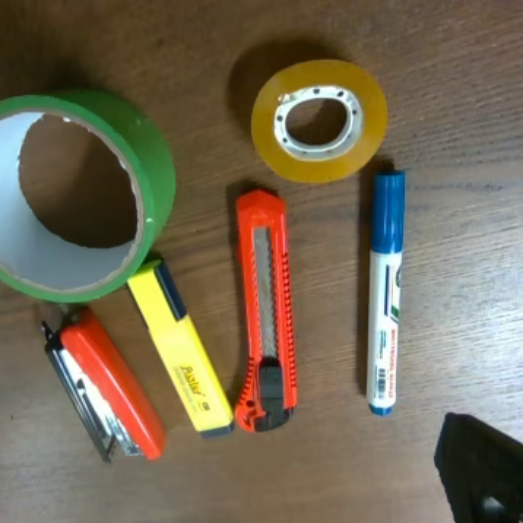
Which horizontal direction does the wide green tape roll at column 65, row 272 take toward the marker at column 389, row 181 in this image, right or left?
right
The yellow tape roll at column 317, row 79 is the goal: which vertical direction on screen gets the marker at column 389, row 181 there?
up
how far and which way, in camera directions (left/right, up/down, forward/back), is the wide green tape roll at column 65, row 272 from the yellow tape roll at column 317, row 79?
11.5 centimetres to the left, 8.1 centimetres down, 3.2 centimetres forward
